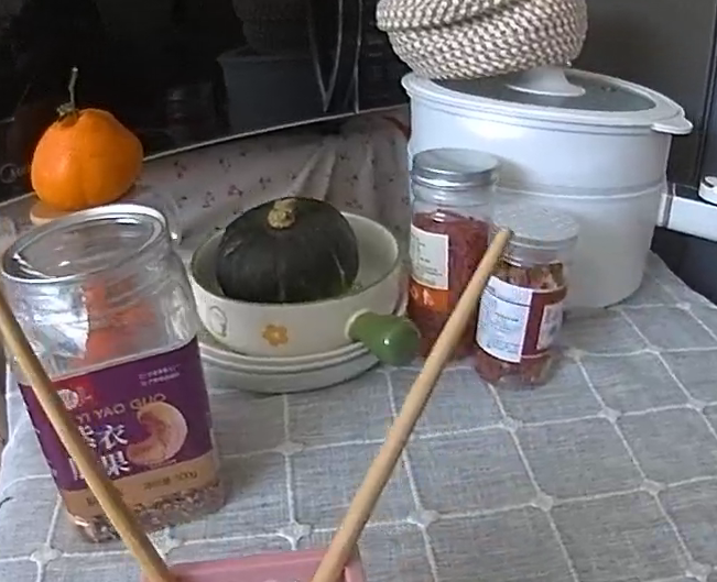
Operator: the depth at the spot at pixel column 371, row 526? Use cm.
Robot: approx. 35.8 centimetres
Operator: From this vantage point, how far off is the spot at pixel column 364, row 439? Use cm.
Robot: approx. 42.4 centimetres
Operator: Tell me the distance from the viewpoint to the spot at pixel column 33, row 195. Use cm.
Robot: approx. 54.2 centimetres
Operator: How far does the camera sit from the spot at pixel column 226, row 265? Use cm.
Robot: approx. 45.5 centimetres
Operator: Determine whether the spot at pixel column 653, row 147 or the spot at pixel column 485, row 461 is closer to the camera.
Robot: the spot at pixel column 485, row 461
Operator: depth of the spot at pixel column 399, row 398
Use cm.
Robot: approx. 45.9 centimetres
